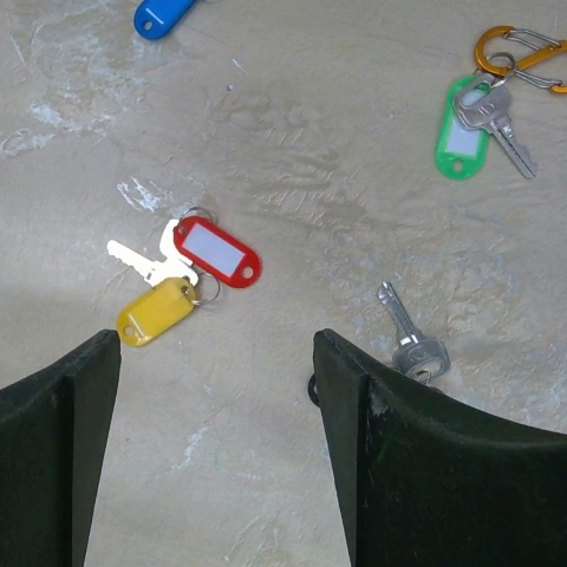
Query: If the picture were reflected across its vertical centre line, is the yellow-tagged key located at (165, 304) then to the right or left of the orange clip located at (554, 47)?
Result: Right
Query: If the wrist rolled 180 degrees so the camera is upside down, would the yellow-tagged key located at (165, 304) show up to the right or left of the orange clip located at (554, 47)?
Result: Right
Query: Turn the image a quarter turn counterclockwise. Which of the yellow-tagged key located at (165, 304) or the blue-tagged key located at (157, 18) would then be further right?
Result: The yellow-tagged key
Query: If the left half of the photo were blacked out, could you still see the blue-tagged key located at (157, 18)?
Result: No
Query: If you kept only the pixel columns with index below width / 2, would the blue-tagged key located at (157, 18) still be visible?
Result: Yes
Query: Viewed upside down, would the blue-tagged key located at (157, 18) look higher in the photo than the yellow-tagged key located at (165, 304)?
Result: No
